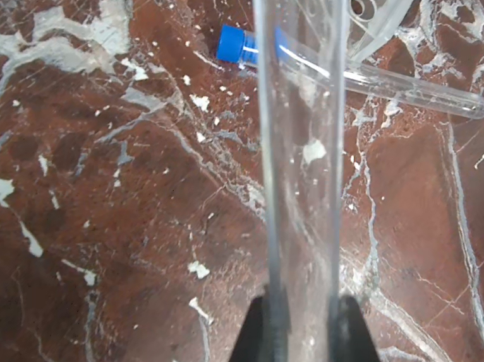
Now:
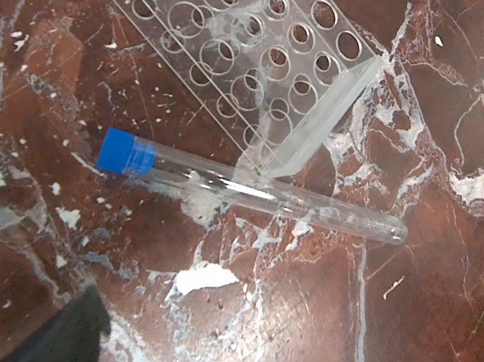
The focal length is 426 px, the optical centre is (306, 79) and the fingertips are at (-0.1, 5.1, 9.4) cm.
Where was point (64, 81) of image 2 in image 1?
out of view
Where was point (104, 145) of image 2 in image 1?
[221, 43]
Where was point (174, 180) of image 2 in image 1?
[279, 69]
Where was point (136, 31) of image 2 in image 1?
out of view
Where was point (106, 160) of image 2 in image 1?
[224, 54]
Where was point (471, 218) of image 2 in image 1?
out of view
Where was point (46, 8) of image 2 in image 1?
out of view
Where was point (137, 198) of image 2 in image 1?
[251, 86]
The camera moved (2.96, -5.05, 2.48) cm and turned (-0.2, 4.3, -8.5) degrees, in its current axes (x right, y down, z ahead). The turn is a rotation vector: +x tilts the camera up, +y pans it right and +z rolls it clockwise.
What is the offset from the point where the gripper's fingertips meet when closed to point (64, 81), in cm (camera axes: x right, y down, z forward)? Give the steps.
Match in image 1: out of view, so can't triangulate
Depth by eye ≈ 17.9 cm
Right of the camera = (x − centre x) × depth / focal length = (64 − 306) × 17.9 / 426 = -10.2 cm
Down from the camera = (y − centre y) × depth / focal length = (81 − 79) × 17.9 / 426 = 0.1 cm
Offset = (right, down, depth) − fingertips = (-10.2, 0.1, 17.9) − (-0.1, 5.1, 9.4) = (-10.1, -5.0, 8.5) cm
Between the fingers? no
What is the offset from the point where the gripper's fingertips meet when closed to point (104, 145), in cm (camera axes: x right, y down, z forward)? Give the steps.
Match in image 1: (221, 43)
Lens distortion: small
With the camera's turn undone = (221, 43) rotated by (0.2, -4.3, 8.5) degrees = (194, 26)
Parallax in y = 26 − 145 = -119 px
Pixels from centre = 26 − 79 = -53 px
Depth = (focal length × move down − pixels from centre × move ahead) / parallax = (426 × (-5.05) − (-53) × 2.48) / (-119) = (-2151.3 − (-131.44)) / (-119) = -2019.86 / (-119) = 17.0 cm
Right of the camera = (x − centre x) × depth / focal length = (104 − 306) × 17.0 / 426 = -8.1 cm
Down from the camera = (y − centre y) × depth / focal length = (145 − 79) × 17.0 / 426 = 2.6 cm
Offset = (right, down, depth) − fingertips = (-8.1, 2.6, 17.0) − (-0.1, 5.1, 9.4) = (-8.0, -2.5, 7.6) cm
Between the fingers? no
